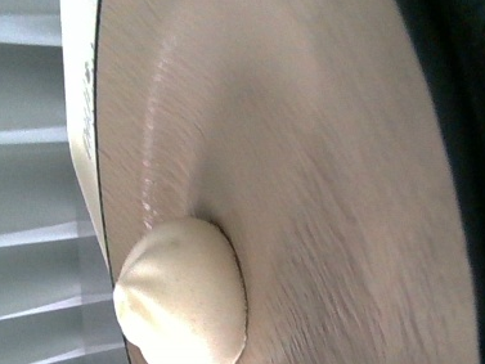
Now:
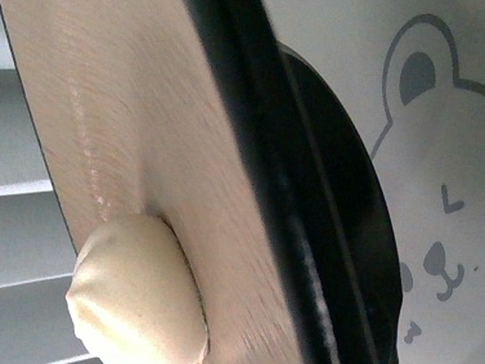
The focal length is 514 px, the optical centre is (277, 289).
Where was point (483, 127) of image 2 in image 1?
out of view
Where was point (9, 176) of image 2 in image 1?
out of view
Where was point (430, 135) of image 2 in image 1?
out of view
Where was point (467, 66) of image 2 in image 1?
out of view
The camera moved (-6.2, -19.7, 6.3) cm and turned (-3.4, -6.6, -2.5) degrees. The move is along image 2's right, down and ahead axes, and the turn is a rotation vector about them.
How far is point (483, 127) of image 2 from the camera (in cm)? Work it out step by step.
Match in image 1: out of view, so can't triangulate
Estimated depth ≈ 12.3 cm
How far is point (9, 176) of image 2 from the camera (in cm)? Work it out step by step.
Match in image 1: out of view, so can't triangulate
Estimated depth ≈ 39.6 cm
